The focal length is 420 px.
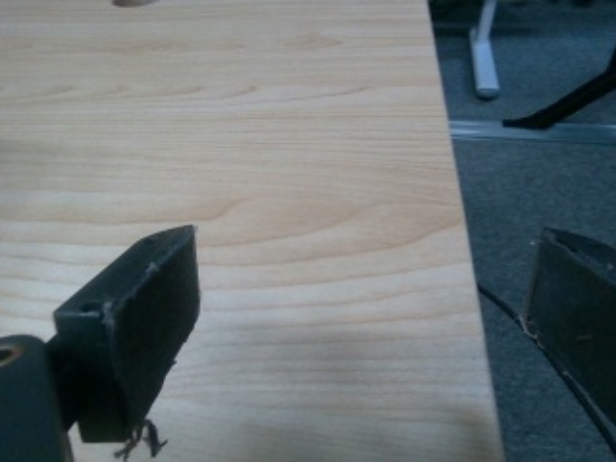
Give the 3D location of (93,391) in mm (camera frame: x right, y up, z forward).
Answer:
(-34, -25, 67)

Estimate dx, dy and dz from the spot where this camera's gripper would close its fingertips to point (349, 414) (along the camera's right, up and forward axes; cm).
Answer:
(-0.1, -4.5, 0.4)

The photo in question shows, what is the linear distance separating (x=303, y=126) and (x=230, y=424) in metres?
0.150

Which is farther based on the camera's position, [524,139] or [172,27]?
[524,139]

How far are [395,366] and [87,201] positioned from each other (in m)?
0.150

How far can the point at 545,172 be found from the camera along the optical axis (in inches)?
41.06

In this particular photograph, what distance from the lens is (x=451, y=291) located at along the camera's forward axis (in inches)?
5.56

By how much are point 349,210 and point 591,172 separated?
1119mm

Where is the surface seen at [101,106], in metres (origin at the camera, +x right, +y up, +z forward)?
(-0.120, 0.072, 0.246)

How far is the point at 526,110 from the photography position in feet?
4.049

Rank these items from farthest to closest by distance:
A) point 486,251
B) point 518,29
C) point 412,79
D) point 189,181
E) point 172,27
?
point 518,29
point 486,251
point 172,27
point 412,79
point 189,181

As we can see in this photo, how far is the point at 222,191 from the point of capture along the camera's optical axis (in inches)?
7.33

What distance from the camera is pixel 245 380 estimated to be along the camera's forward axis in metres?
0.125

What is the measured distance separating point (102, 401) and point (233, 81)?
22.5 centimetres

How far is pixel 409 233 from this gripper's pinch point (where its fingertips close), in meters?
0.056

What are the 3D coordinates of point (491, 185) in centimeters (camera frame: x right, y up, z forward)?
(45.9, 11.3, 102.8)

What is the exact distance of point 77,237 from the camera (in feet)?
0.567

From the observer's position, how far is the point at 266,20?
12.94 inches

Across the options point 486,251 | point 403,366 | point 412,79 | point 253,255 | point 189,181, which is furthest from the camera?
point 486,251

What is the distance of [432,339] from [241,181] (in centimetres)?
10.7

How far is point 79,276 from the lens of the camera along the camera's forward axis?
158 millimetres

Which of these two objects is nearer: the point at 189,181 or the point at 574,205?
the point at 189,181

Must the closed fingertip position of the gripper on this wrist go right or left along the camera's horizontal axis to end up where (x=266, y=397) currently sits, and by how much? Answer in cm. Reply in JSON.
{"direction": "left", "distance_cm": 2.4}

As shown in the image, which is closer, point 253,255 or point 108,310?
point 108,310

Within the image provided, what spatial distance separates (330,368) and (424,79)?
18.8 centimetres

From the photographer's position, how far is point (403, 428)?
0.112 m

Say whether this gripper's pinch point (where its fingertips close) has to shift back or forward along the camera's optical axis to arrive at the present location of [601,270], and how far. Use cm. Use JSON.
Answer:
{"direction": "back", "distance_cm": 4.1}
